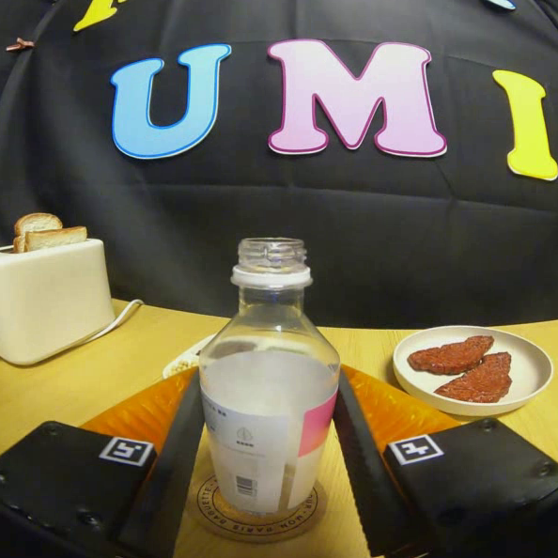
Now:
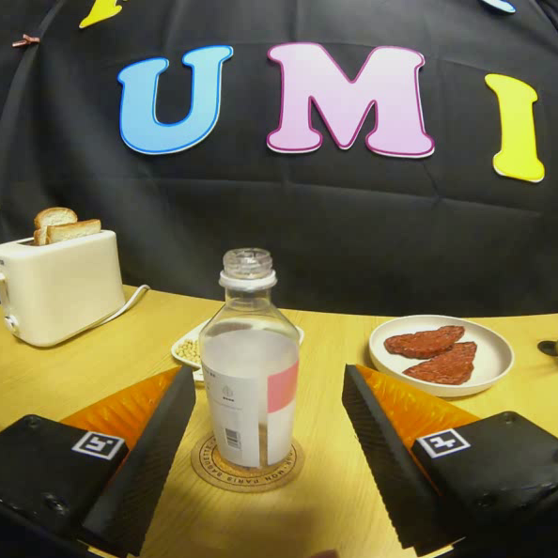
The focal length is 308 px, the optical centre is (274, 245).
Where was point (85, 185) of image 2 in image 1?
[76, 192]
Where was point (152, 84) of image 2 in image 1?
[147, 85]
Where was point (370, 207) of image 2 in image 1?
[382, 210]
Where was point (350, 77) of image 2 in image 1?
[356, 74]
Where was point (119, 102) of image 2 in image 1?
[112, 105]
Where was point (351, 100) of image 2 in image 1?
[358, 97]
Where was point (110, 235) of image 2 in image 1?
[97, 243]
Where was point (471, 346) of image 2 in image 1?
[504, 357]
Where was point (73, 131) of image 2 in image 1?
[65, 137]
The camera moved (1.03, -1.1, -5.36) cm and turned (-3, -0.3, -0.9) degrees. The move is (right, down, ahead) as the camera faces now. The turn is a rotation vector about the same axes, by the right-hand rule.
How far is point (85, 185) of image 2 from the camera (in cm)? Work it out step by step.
Match in image 1: (76, 192)
Lens distortion: too large to triangulate
Estimated depth ≈ 71.6 cm
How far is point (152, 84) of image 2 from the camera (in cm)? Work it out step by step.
Match in image 1: (147, 85)
Lens distortion: too large to triangulate
Estimated depth ≈ 62.3 cm
